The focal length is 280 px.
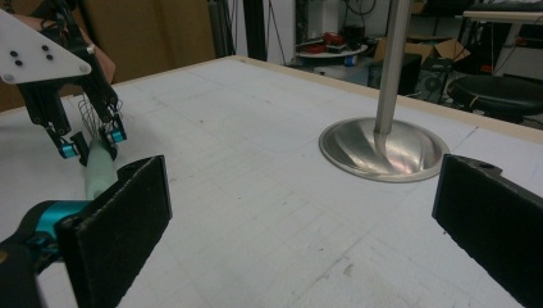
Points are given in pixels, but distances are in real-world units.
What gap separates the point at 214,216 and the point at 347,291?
0.420 feet

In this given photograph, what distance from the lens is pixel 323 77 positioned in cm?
57.6

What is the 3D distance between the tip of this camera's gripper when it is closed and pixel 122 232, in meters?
0.07

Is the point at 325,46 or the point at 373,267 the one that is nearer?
the point at 373,267

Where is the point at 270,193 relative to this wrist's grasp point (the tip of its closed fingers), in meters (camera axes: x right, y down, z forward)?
(-0.009, 0.033, 0.164)

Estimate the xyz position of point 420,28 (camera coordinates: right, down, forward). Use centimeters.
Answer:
(143.9, -119.8, 266.3)

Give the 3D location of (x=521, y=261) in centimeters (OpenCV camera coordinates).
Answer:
(5.9, 2.5, 6.5)

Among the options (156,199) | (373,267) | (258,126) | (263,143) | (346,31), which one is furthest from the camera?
(346,31)

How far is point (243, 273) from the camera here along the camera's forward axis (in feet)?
0.66

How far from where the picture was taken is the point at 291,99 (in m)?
0.48

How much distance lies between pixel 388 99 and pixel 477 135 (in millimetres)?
142

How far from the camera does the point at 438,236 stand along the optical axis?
8.63 inches

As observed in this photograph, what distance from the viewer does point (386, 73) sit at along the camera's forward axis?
0.29m

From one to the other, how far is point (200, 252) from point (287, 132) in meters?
0.21

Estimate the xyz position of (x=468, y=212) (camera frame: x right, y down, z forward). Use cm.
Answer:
(5.7, 1.7, 8.0)

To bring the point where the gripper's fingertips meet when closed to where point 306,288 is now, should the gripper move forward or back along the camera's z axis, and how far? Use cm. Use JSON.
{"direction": "forward", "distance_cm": 7.8}

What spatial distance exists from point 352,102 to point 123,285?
44.3cm

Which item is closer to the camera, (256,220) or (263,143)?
(256,220)

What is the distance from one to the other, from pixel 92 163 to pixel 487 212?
1.068 ft

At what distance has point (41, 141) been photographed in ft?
1.31

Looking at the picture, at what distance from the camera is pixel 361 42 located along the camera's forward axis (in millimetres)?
3123

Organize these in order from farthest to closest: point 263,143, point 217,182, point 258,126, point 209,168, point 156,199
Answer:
point 258,126 > point 263,143 > point 209,168 > point 217,182 > point 156,199

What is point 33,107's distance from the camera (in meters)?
0.28

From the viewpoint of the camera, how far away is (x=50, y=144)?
39.3 centimetres

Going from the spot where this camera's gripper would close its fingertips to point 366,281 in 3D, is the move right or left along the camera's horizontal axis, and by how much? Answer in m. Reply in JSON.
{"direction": "right", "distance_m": 0.057}

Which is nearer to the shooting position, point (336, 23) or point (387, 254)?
point (387, 254)

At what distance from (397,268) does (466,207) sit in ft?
0.46
